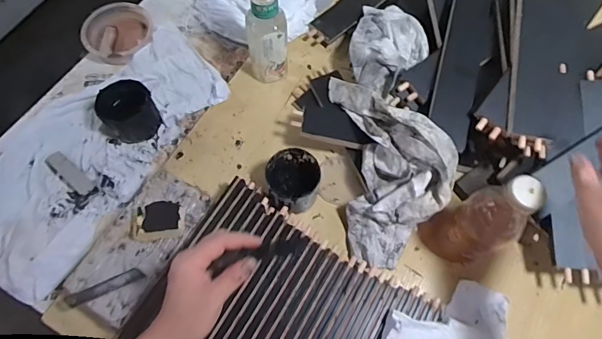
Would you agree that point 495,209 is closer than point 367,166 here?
Yes

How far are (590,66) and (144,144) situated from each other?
71.3 cm

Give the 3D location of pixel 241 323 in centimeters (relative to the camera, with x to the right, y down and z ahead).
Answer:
(-7.6, 19.8, 52.9)

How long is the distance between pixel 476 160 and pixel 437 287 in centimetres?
22.4

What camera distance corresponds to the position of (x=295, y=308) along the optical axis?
0.541 m

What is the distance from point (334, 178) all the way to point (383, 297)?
7.96 inches

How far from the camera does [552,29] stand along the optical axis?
2.050 feet

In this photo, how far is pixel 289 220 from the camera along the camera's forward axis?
0.594 meters

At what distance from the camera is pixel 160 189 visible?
577mm

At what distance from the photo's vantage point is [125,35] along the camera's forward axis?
0.786m

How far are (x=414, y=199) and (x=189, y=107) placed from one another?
16.01 inches

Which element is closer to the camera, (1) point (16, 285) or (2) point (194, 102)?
(1) point (16, 285)

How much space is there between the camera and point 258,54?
2.171ft

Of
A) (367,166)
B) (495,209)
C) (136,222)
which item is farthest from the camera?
(367,166)

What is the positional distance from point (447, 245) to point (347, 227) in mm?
144

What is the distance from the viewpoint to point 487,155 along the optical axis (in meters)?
0.652

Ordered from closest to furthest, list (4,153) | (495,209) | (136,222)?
(495,209) < (136,222) < (4,153)

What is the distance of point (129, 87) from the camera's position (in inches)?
26.09

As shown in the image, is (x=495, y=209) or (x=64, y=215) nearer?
(x=495, y=209)

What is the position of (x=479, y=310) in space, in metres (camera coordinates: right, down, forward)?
(0.251, 0.198, 0.577)

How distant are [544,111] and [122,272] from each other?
2.154 ft

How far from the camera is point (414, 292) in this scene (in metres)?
0.569

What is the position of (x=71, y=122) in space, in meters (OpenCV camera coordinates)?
(-0.393, -0.081, 0.705)
